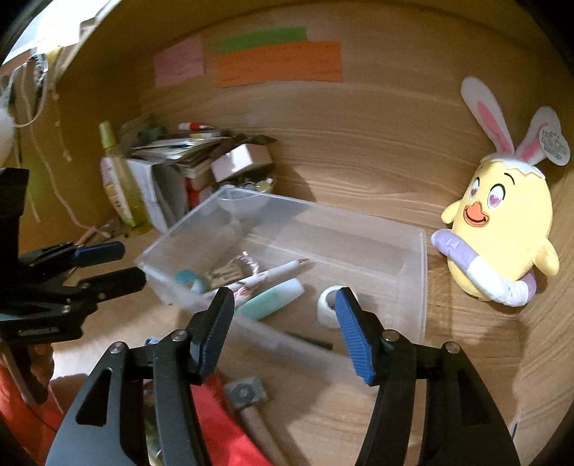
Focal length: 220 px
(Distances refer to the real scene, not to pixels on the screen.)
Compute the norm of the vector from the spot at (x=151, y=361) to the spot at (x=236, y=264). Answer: about 21 cm
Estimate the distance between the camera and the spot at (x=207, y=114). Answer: about 35 cm
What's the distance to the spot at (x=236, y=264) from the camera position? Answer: about 27 cm
